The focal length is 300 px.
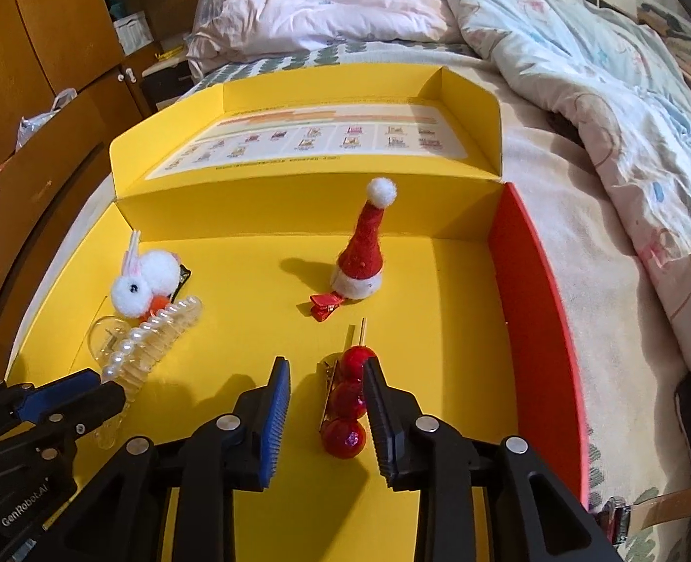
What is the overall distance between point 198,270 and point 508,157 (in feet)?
1.001

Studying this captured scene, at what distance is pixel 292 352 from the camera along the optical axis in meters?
0.166

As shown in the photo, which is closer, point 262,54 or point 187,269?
point 187,269

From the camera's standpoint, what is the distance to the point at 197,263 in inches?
8.72

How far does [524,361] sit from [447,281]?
0.237 ft

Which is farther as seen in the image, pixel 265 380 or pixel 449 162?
pixel 449 162

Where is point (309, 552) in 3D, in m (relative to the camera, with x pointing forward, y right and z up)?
(0.097, -0.014, -0.124)

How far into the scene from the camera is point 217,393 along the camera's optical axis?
0.152 m

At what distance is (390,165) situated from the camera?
0.188m

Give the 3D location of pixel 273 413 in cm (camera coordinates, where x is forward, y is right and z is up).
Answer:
(7.8, -2.0, -3.7)

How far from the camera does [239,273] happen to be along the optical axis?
209 mm

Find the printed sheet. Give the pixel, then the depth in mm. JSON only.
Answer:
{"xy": [313, 139], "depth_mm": 236}

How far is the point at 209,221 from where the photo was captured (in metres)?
0.227

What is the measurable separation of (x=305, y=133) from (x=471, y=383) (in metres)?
0.236

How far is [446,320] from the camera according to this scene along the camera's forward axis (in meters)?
0.170

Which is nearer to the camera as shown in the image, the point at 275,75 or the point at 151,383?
the point at 151,383

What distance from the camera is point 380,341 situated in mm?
165

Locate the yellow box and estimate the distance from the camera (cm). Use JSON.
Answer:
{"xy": [467, 368], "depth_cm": 15.0}

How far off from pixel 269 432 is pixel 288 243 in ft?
0.547
